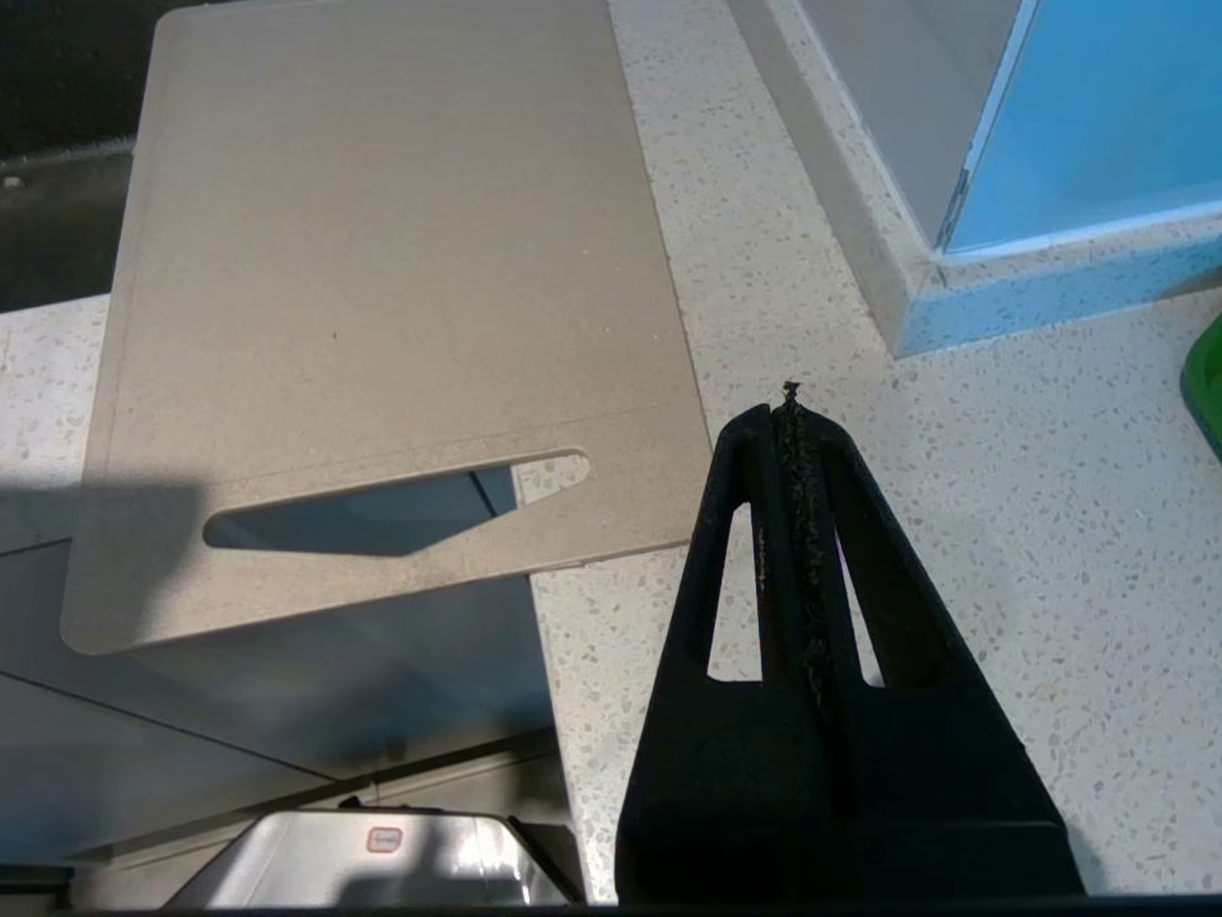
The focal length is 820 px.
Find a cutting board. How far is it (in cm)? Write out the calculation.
Location: (392, 316)
Opposite edges: (105, 338), (660, 234)
Size in pixels = √((660 − 105)² + (338 − 234)²) = 565 px
True size ≈ 25.2 cm
Distance from the camera = focal length × true size / size in pixels = 820 × 25.2 / 565 = 36.6 cm
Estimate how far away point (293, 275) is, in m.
0.38
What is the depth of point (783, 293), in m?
0.38
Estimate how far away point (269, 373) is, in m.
0.35
